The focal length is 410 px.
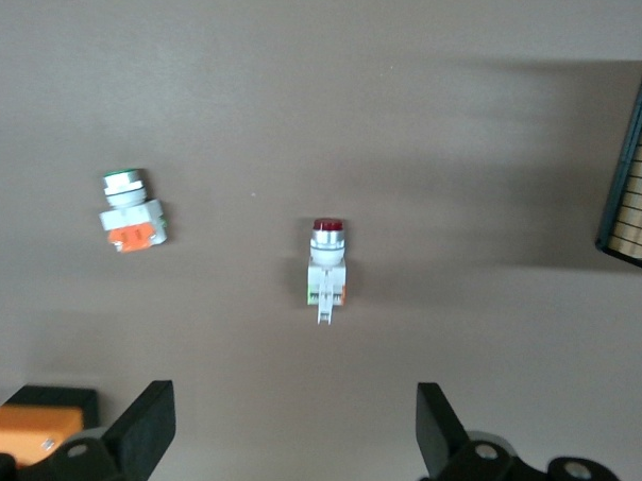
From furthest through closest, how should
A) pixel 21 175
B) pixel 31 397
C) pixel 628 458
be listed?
1. pixel 628 458
2. pixel 31 397
3. pixel 21 175

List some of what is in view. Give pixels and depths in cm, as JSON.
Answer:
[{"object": "red button", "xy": [326, 262], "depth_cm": 33.2}]

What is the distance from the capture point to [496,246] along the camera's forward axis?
36.6 cm

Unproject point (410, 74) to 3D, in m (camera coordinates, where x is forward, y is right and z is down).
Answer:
(0.325, 0.070, -0.130)

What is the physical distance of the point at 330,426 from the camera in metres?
0.411

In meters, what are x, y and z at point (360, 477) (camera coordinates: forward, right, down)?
(0.429, 0.042, 0.252)

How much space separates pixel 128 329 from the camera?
0.375 meters

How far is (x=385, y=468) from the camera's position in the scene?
0.427 metres

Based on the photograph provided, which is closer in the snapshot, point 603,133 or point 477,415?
point 603,133

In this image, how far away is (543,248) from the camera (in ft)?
1.207

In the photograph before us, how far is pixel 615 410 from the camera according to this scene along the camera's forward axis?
1.367 ft

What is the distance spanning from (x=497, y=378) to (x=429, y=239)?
164 millimetres

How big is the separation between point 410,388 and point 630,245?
231 mm

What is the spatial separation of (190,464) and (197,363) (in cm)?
12.1

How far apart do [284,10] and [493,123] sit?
18.8cm

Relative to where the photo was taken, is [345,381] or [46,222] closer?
[46,222]

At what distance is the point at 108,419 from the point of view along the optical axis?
0.401 m

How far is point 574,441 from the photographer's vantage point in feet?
1.395
